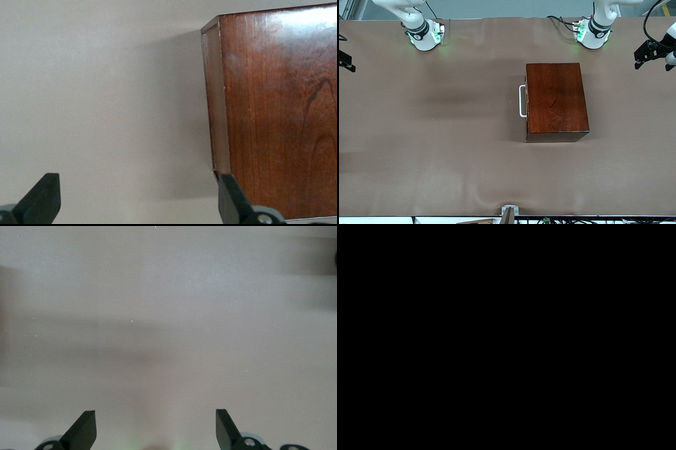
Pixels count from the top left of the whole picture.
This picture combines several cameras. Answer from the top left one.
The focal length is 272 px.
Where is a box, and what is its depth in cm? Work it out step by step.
Pixel: (294, 111)
Endpoints: (288, 9), (302, 217)
Size in pixels = √((302 - 288)² + (217 - 9)²) = 208 px
Actual size ≈ 33.7 cm
Depth = focal length × actual size / size in pixels = 272 × 33.7 / 208 = 44.1 cm
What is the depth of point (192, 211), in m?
0.665
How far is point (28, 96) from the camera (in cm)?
65.2
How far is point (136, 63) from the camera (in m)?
0.635
